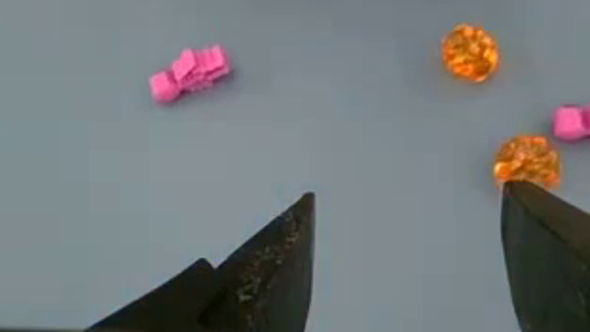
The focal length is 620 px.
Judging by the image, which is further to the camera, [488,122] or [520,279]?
[488,122]

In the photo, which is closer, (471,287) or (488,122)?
(471,287)

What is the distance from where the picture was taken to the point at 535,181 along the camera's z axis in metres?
0.218

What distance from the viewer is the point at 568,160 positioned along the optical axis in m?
0.224

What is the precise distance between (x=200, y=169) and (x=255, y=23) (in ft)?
0.241

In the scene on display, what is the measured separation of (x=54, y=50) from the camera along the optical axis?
0.290 metres

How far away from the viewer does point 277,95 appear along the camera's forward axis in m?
0.258

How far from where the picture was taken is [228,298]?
0.218ft

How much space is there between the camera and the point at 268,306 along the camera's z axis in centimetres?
7.1

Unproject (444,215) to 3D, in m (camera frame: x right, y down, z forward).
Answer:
(0.055, 0.018, 0.224)

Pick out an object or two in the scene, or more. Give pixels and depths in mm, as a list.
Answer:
- orange pumpkin bead [526, 160]: 218 mm

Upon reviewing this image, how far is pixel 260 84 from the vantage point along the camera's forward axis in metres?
0.262

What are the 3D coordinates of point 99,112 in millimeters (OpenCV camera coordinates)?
(-84, -24, 271)

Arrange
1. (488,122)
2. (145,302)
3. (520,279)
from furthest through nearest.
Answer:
(488,122), (520,279), (145,302)

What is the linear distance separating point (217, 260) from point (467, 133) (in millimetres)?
106

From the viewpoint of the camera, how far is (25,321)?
0.237 m

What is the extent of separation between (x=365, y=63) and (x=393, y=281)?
3.64 inches

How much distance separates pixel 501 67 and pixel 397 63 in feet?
0.141
